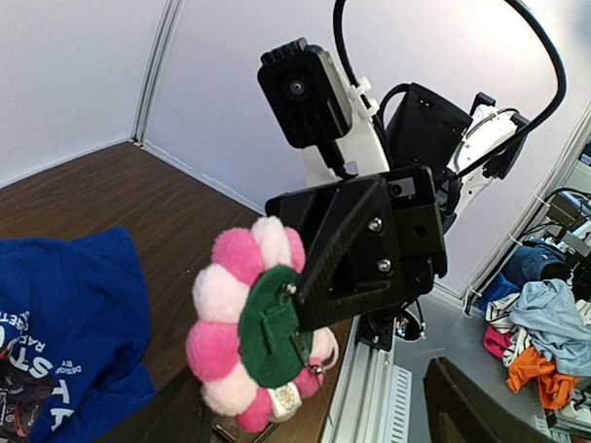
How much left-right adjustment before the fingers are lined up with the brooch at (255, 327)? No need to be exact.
Left: 2 centimetres
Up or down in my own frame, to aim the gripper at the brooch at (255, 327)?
Up
